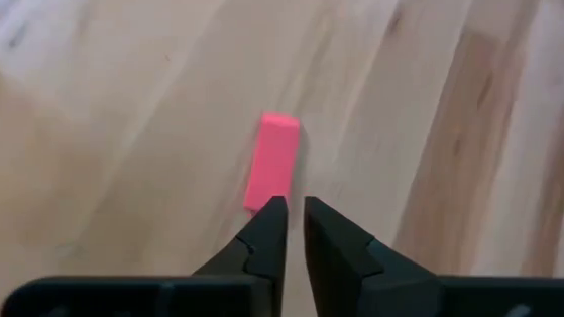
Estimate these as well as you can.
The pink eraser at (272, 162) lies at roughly 16 cm from the camera.
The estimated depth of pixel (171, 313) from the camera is 3 cm.
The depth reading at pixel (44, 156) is 14 cm.
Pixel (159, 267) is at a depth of 14 cm.
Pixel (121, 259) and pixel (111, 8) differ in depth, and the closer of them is pixel (121, 259).
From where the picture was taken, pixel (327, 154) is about 17 cm away.
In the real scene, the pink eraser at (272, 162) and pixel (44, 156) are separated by 10 cm, point to point.
